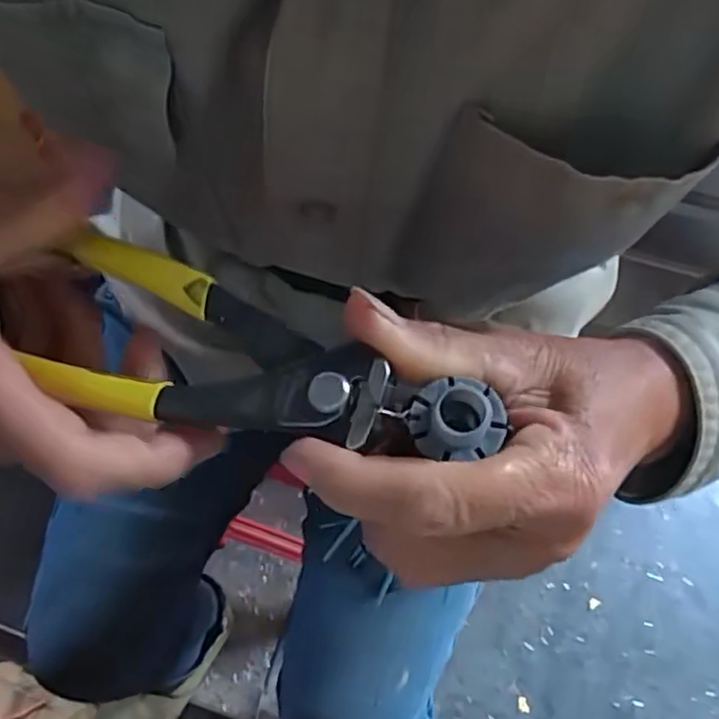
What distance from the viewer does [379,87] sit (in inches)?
7.73

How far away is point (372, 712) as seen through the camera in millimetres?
420

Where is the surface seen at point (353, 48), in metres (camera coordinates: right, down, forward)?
(-0.002, -0.082, 0.186)

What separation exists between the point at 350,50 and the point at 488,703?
0.930 m

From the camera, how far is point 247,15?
0.610 feet

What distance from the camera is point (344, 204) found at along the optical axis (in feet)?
0.790

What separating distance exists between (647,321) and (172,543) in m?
0.376

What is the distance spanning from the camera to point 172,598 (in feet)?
1.585

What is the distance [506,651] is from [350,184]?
0.880 metres

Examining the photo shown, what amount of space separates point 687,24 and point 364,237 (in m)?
0.117

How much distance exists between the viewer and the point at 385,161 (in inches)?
8.66

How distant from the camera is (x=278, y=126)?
205mm

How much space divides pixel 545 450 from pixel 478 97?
10.3 centimetres

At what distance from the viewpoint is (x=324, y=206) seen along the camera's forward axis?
0.243 metres

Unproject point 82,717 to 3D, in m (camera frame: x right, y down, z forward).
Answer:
(-0.336, 0.434, 0.741)

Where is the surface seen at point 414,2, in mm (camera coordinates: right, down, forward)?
(13, -89, 177)

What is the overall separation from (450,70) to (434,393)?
0.090 metres

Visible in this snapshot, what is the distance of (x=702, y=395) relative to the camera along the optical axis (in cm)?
21.9
